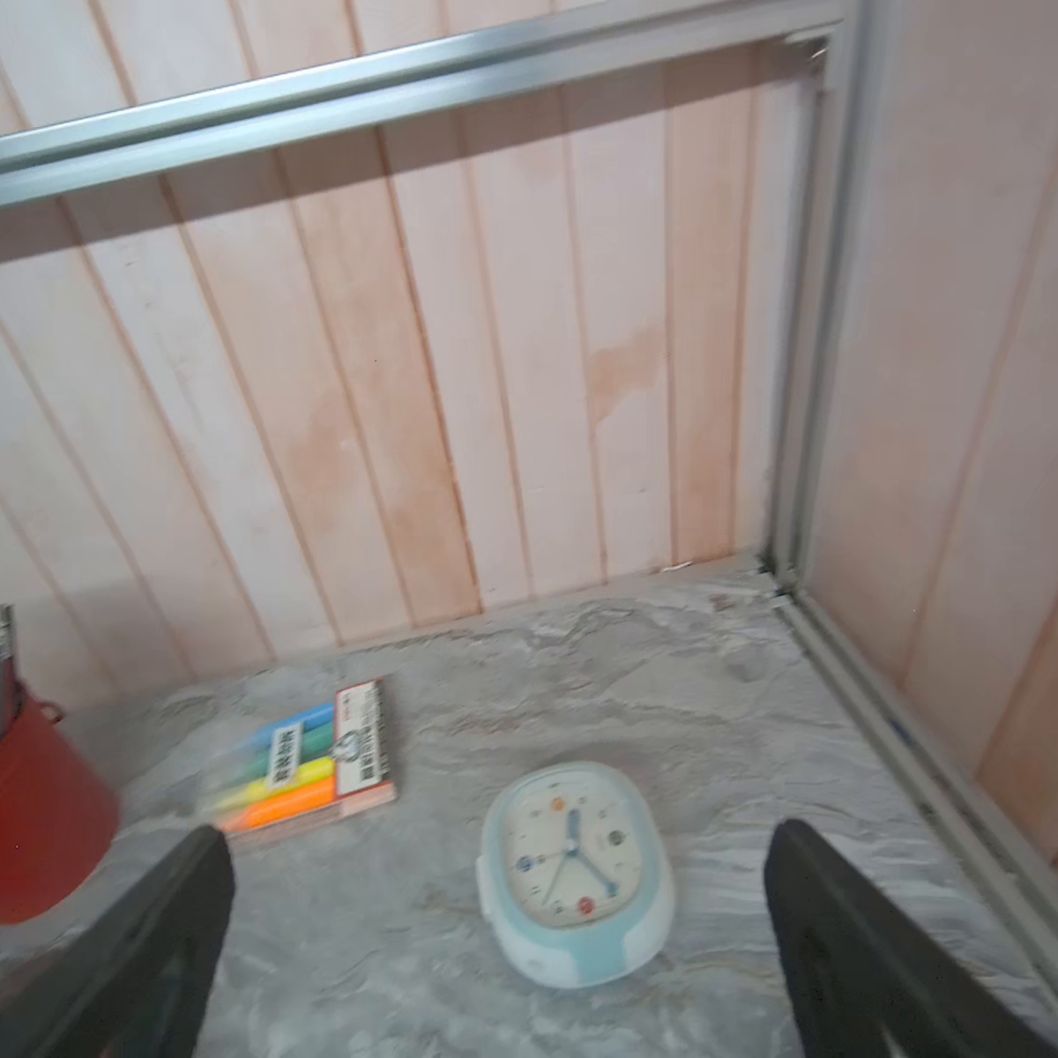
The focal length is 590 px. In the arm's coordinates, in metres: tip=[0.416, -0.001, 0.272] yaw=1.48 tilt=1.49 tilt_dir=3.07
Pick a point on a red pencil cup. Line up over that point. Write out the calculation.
Red pencil cup: at (13, 835)
Spot straight below the gripper: below the picture
Gap right in the picture ≈ -0.324 m
Gap up in the picture ≈ 0.157 m
Picture right, in the arm's axes = (cos(yaw), sin(yaw)) = (cos(1.48), sin(1.48)) = (0.091, 0.996)
Picture up, in the arm's axes = (-sin(yaw), cos(yaw)) = (-0.996, 0.091)
Move = gap right × picture right + gap up × picture up = -0.324 × (0.091, 0.996) + 0.157 × (-0.996, 0.091) = (-0.186, -0.308) m
Target = tip + move = (0.416, -0.001) + (-0.186, -0.308) = (0.230, -0.309) m
Length of the move = √((-0.186)² + (-0.308)²) = 0.360 m
Lined up already (within 0.02 m)? 0.360 ≥ 0.02, so no
